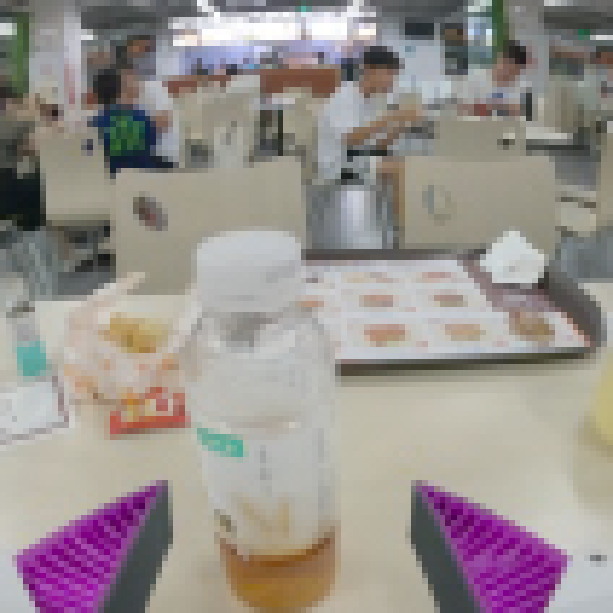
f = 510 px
Question: hey which is further back, the surface at 442,135 or the surface at 529,251
Format: JSON
Answer: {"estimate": "surface at 442,135"}

Question: Determine whether the surface at 228,511 is positioned at a distance of less than 42 cm from the camera. Format: JSON
Answer: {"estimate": true}

Question: what is distance of the surface at 14,112 to the camera
Measure in cm. A rough figure will do. Format: JSON
Answer: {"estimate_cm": 228}

Question: the depth at the surface at 563,60? Measure in cm. A rough figure will do. Format: JSON
Answer: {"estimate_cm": 652}

Question: Depth comparison between the surface at 332,303 and the surface at 610,494: which is farther? Format: JSON
Answer: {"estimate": "surface at 332,303"}

